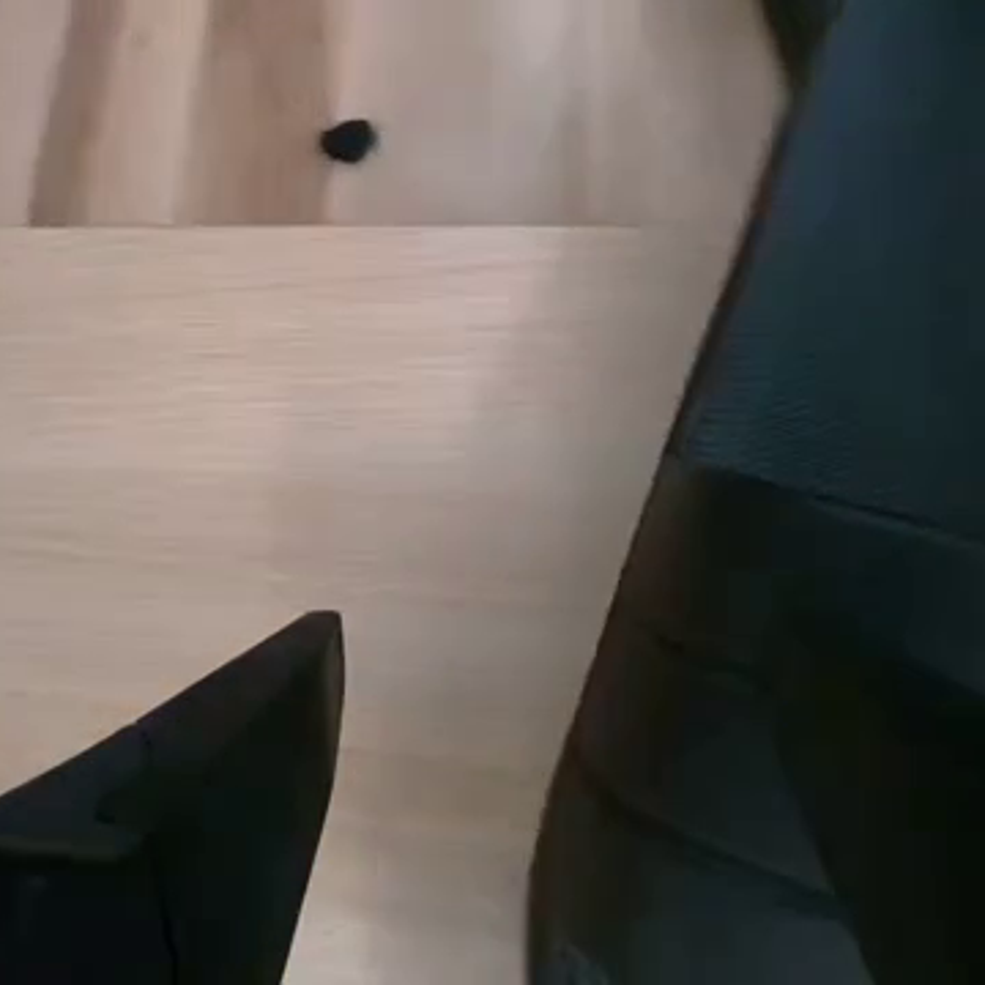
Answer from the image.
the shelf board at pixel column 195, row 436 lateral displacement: Left 0.072 metres
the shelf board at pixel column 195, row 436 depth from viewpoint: 0.187 metres
